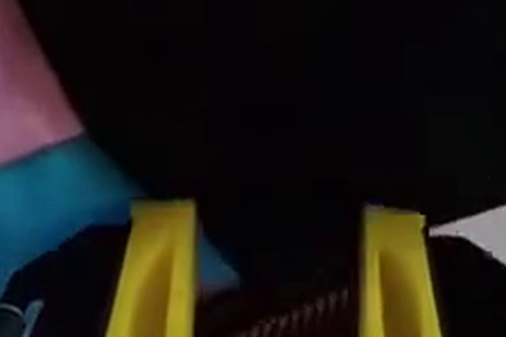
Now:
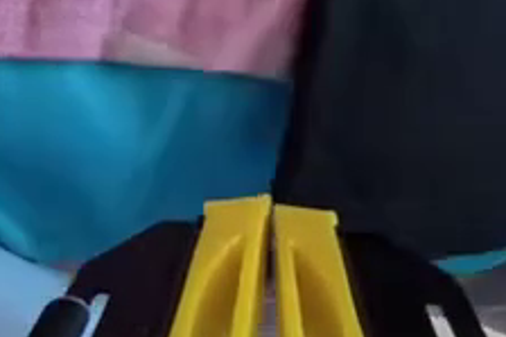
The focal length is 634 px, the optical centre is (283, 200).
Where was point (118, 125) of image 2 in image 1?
out of view
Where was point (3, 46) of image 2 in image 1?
out of view
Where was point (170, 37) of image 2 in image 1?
out of view
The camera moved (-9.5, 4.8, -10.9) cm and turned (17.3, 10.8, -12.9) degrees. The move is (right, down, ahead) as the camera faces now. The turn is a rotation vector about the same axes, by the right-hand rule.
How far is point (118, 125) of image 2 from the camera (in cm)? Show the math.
Match in image 1: out of view, so can't triangulate
Estimated depth ≈ 17.9 cm
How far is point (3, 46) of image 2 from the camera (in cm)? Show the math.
Match in image 1: out of view, so can't triangulate
Estimated depth ≈ 14.9 cm
